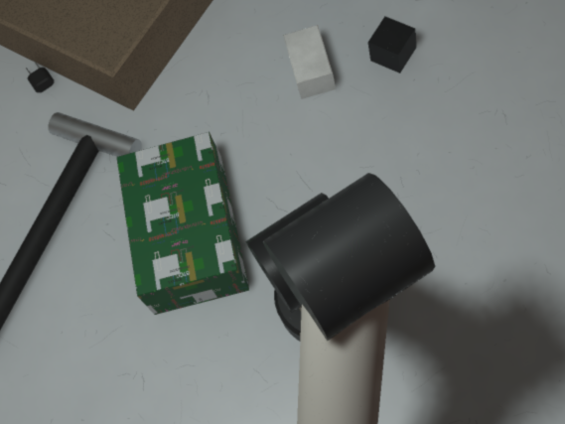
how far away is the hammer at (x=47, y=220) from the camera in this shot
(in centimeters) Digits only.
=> 102.1
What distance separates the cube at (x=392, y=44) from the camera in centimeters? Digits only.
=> 102.3
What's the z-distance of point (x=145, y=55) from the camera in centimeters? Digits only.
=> 105.7
